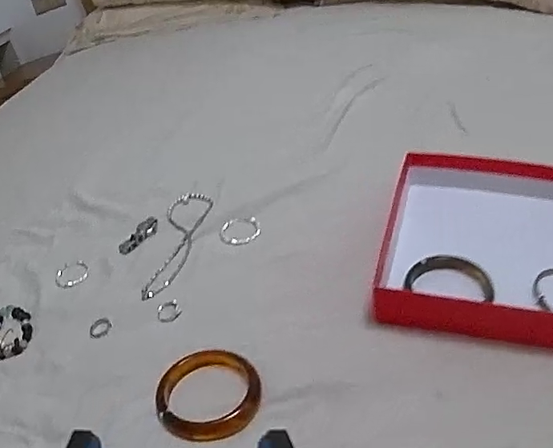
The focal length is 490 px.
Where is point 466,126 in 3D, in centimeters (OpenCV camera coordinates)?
(25.8, -13.8, 62.1)

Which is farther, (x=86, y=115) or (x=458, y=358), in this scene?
(x=86, y=115)

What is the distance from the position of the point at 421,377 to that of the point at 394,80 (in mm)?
578

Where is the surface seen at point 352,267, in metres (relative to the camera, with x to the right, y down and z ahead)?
(0.066, 0.036, 0.424)

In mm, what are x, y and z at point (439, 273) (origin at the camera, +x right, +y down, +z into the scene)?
(139, 37, 400)

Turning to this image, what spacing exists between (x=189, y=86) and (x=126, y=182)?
0.35m

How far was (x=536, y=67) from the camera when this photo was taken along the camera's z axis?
0.80 meters

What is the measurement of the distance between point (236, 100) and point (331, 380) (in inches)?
22.49

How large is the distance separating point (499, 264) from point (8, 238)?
56.3 centimetres

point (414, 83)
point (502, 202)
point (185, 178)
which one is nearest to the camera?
point (502, 202)

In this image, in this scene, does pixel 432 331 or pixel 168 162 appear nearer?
pixel 432 331

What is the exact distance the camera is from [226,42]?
1.15 m

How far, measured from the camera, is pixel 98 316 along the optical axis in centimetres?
41.8

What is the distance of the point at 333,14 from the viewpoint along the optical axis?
1.24m

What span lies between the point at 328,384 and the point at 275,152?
1.165 ft

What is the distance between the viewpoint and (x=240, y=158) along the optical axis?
624 millimetres

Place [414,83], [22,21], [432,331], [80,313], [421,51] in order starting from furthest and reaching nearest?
[22,21], [421,51], [414,83], [80,313], [432,331]

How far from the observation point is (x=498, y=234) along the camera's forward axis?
42.8 cm

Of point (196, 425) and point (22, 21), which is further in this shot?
point (22, 21)

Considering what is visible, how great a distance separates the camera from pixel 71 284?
0.46m

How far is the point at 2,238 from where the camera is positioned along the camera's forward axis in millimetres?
569

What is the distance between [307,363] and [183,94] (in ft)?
2.15

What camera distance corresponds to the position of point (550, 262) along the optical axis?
387 mm
